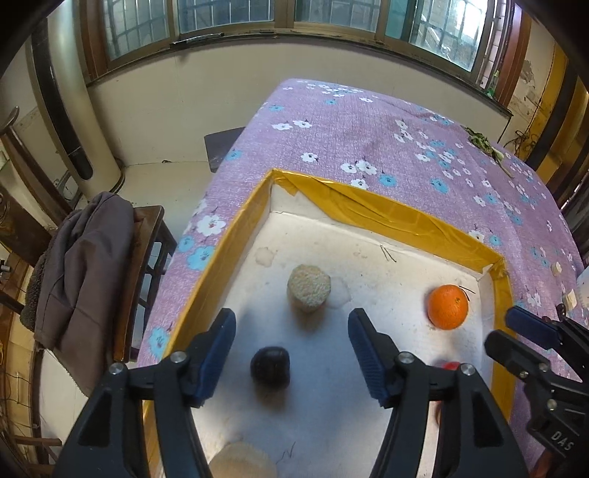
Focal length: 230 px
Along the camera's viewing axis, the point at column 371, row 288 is 16 centimetres out.
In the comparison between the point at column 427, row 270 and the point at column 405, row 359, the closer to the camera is the point at column 405, row 359.
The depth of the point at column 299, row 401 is 12 centimetres.
